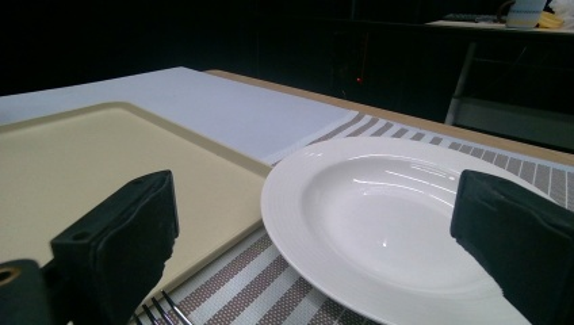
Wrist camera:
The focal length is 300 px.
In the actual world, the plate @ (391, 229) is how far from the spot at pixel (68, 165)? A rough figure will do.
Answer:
13 in
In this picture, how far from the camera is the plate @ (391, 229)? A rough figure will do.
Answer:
9 in
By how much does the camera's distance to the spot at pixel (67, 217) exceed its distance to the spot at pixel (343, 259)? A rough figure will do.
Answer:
2 in
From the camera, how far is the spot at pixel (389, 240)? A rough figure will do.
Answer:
8 in
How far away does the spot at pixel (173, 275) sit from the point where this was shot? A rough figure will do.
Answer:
7 in
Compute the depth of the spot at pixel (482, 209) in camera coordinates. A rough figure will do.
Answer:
3 in
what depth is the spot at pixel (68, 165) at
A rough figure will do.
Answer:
12 in
